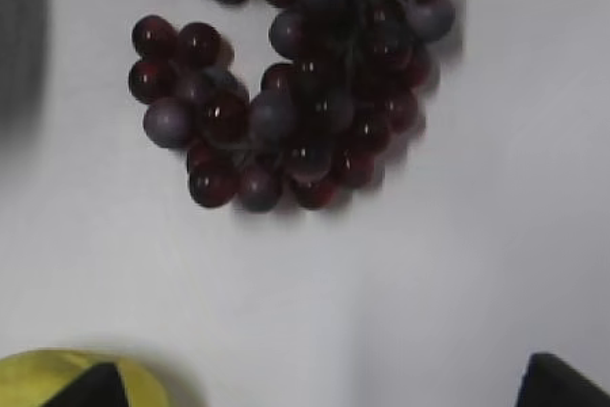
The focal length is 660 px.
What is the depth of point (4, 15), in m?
0.292
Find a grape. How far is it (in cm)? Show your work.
Pixel: (304, 98)
Opposite edges: (132, 94), (419, 94)
Apparent span = 419 - 132 = 287 px
Actual span ≈ 11.7 cm
Depth = focal length × actual span / apparent span = 660 × 11.7 / 287 = 26.9 cm
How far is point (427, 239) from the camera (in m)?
0.286
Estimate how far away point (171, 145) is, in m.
0.271
